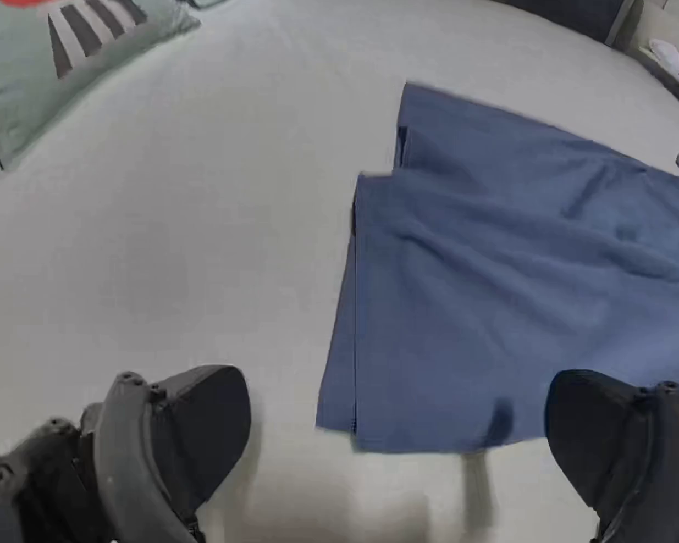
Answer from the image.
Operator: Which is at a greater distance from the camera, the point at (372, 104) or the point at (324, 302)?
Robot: The point at (372, 104)
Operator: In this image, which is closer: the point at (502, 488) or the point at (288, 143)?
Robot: The point at (502, 488)
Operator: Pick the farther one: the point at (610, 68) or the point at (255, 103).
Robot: The point at (610, 68)
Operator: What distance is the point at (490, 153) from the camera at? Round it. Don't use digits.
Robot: Nine inches
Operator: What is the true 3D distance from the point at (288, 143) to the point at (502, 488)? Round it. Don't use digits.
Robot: Eleven inches
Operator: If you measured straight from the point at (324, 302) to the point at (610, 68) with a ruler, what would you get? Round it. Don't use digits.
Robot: Thirty-eight inches
